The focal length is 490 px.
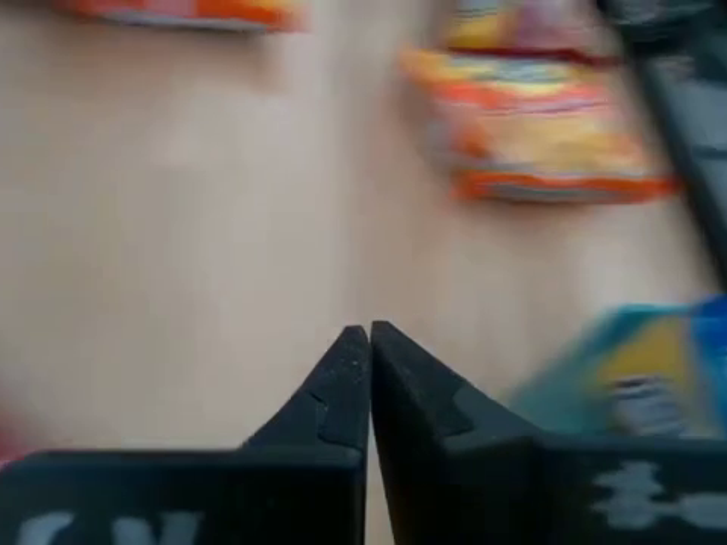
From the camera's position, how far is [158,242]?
0.205m

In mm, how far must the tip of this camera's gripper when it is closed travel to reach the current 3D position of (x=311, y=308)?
110

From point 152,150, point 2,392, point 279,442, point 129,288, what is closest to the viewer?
point 279,442

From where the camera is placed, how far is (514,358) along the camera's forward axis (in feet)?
0.799

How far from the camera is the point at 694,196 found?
13.45 inches

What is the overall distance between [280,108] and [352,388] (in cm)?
22.2

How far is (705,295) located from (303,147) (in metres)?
0.253

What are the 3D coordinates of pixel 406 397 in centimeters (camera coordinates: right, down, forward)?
(0.6, 1.9, 7.5)

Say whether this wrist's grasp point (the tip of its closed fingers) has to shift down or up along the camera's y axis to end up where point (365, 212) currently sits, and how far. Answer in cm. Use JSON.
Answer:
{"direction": "up", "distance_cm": 4.9}

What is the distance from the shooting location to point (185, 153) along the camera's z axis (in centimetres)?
23.1

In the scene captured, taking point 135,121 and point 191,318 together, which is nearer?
point 191,318

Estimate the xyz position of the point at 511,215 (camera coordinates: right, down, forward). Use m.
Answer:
(0.082, -0.032, 0.287)

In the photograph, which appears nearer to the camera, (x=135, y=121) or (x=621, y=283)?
(x=135, y=121)

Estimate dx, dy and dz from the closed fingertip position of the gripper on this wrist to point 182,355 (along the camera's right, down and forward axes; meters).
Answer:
(-0.071, 0.014, 0.078)

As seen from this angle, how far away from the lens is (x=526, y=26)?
32.7cm

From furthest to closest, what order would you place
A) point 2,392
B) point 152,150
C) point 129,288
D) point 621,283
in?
point 621,283
point 152,150
point 129,288
point 2,392

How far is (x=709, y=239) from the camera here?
1.078 feet

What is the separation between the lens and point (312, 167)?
254mm

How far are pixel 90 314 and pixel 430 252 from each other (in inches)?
6.32

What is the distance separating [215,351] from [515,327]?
0.146m

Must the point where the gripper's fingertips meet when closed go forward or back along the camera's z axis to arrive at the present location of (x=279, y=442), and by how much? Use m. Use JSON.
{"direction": "back", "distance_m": 0.051}

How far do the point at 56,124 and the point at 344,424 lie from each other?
0.725 feet

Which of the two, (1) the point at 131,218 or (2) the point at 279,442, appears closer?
(2) the point at 279,442

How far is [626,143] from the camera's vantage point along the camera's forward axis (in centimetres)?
30.2

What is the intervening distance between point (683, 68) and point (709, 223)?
0.500 ft

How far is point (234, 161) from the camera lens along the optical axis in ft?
0.782

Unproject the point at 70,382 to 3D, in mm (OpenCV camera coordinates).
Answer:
(-106, 40, 169)
